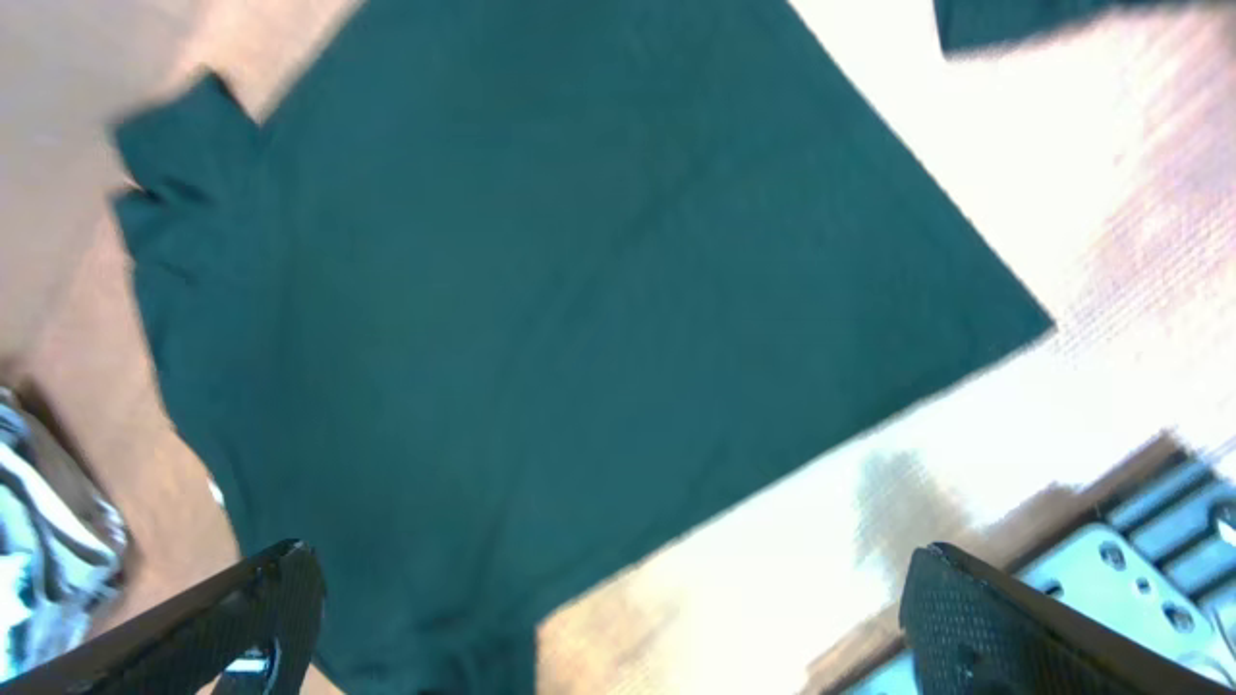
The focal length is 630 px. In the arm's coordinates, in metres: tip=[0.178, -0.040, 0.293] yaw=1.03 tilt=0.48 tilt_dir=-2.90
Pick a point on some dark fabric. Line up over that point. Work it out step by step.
Dark fabric: at (572, 267)
Spot straight below the gripper: (789, 359)
Offset right in the picture ≈ -0.147 m
Offset up in the picture ≈ 0.056 m
Picture right, in the arm's axes = (cos(yaw), sin(yaw)) = (cos(1.03), sin(1.03)) = (0.515, 0.857)
Picture up, in the arm's axes = (-sin(yaw), cos(yaw)) = (-0.857, 0.515)
Move = offset right · picture right + offset up · picture up = -0.147 · (0.515, 0.857) + 0.056 · (-0.857, 0.515) = (-0.124, -0.097) m
Goal = tip + move = (0.178, -0.040) + (-0.124, -0.097) = (0.054, -0.137) m
Length of the move = √((-0.124)² + (-0.097)²) = 0.157 m
Lined up before moving (within 0.02 m)? 0.157 ≥ 0.02, so no
